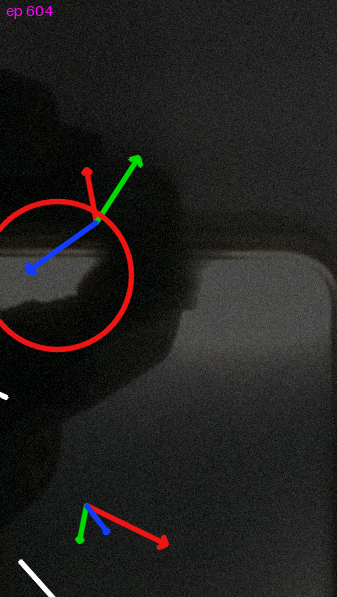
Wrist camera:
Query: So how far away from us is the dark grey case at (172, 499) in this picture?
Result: About 12.8 cm from the camera.
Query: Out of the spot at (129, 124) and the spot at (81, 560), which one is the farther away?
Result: The spot at (81, 560) sits farther back.
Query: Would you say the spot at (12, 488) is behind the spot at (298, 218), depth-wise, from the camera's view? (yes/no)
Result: No
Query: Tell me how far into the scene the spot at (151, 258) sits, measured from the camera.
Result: It's 9.7 cm away.
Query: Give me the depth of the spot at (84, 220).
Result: 6.8 cm or so.
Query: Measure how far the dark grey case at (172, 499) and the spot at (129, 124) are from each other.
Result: About 7.7 cm.
